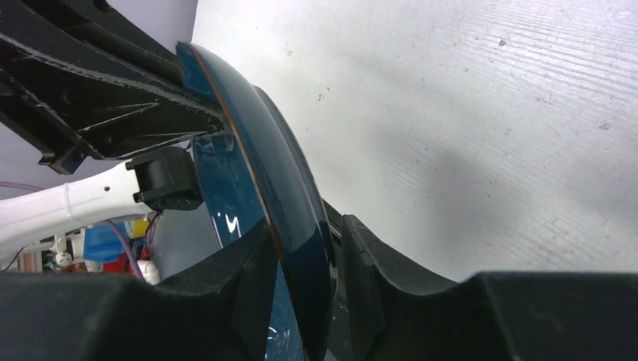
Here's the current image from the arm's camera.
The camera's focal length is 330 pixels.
the dish near (279, 173) depth from viewpoint - 103 mm
farther from lens, the spot at (31, 40) or the spot at (571, 253) - the spot at (571, 253)
3D dist the dish near (279, 173) to the spot at (527, 113) - 230 mm
